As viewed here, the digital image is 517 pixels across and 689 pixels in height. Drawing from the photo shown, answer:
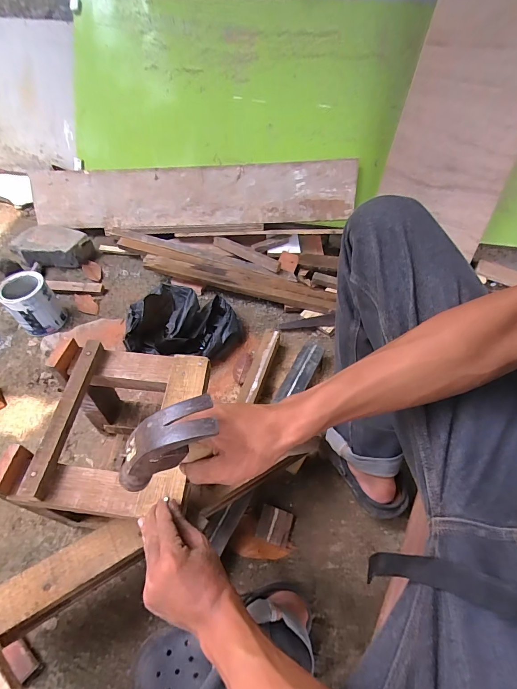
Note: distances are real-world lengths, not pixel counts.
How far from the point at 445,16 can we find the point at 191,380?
107.8 centimetres

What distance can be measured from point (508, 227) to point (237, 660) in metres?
1.259

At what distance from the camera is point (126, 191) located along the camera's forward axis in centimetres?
103.9

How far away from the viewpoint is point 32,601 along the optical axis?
439mm

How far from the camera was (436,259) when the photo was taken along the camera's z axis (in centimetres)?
41.8

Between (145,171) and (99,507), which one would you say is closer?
(99,507)

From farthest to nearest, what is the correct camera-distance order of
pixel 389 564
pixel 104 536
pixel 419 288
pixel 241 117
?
pixel 241 117, pixel 104 536, pixel 419 288, pixel 389 564

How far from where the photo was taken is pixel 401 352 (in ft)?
1.075

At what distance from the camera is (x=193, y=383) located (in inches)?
20.71

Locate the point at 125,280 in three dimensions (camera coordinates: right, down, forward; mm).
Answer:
(-391, -187, 1009)

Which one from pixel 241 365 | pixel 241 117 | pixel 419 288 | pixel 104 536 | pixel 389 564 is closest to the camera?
pixel 389 564

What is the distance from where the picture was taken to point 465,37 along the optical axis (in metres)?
0.913

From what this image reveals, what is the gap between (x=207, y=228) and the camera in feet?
3.474

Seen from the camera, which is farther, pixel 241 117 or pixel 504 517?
pixel 241 117

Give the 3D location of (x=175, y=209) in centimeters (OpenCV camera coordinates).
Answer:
(-25.8, -41.8, 106.9)

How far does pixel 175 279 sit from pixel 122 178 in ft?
1.150

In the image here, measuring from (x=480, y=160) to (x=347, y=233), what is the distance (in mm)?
805

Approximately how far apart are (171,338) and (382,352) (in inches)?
21.86

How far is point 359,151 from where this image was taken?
111.3 centimetres

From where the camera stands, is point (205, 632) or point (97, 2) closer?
point (205, 632)

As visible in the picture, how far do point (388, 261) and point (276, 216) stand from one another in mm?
701

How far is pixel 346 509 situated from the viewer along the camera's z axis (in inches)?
26.70

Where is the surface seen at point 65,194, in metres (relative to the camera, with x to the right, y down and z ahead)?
(-0.581, -0.451, 1.035)
